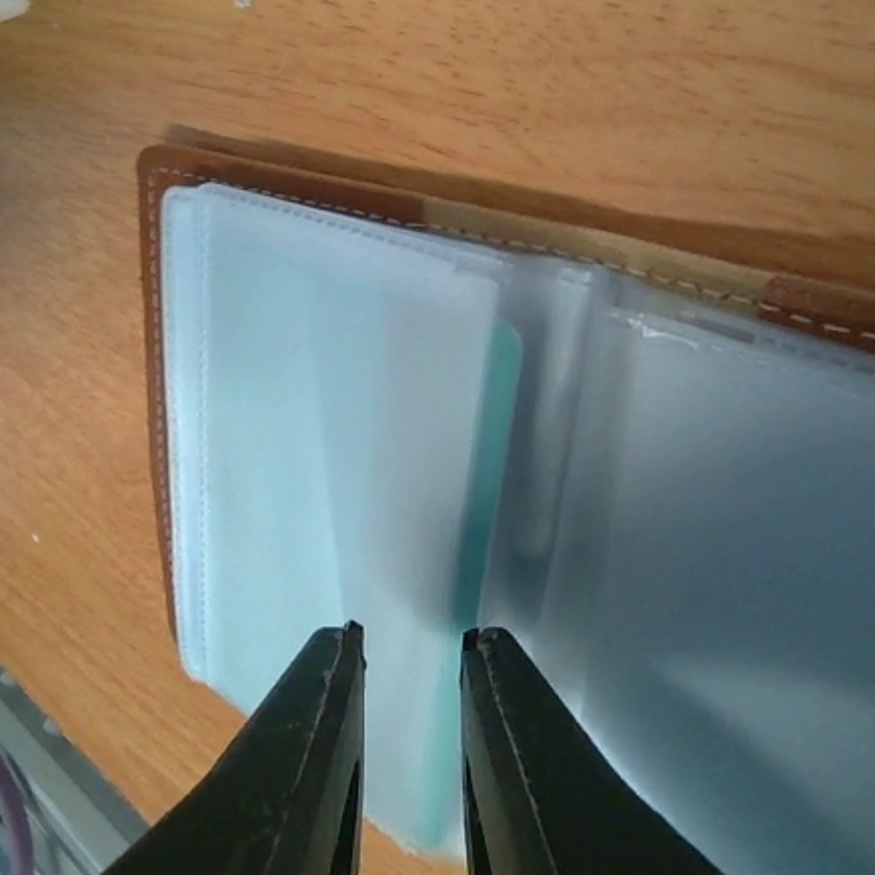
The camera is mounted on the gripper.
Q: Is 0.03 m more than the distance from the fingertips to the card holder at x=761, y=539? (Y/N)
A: N
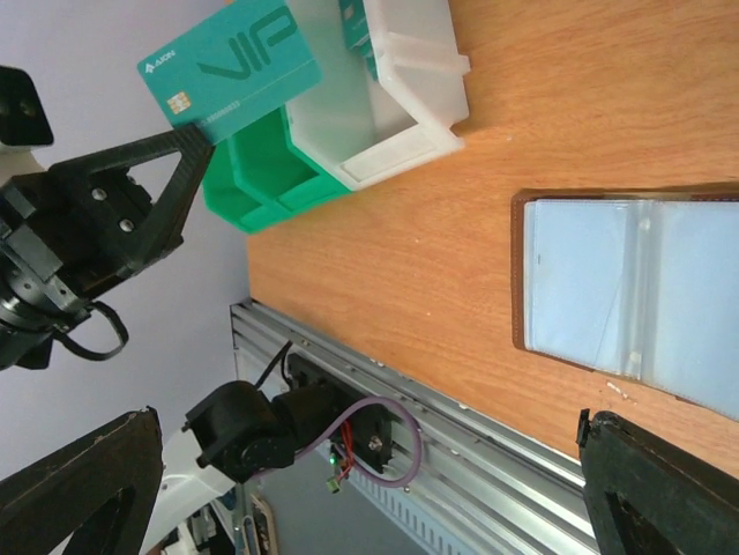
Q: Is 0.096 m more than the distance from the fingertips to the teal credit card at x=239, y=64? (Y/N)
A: N
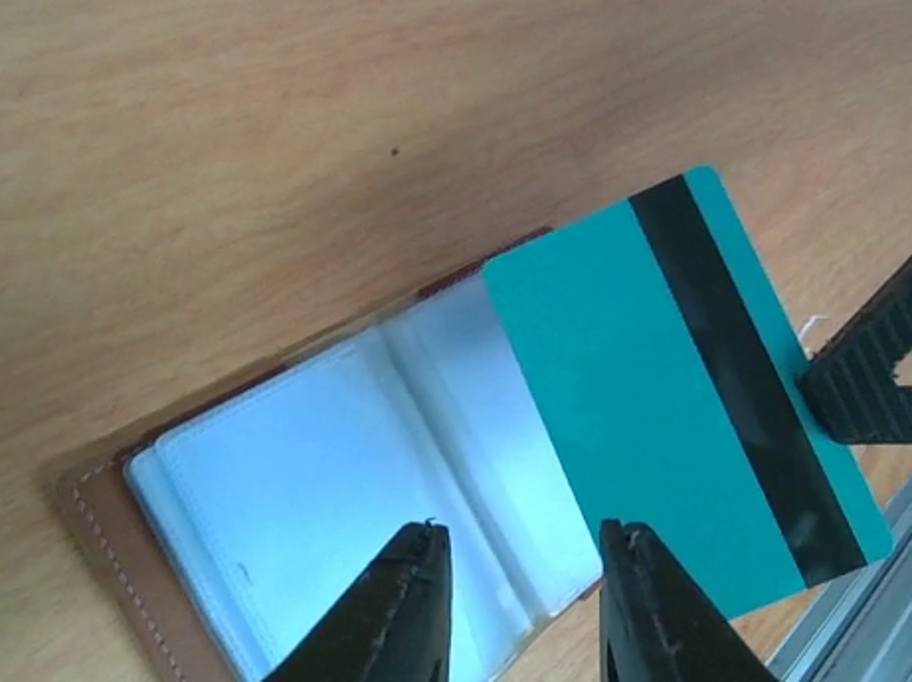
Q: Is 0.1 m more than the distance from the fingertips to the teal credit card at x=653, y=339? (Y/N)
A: Y
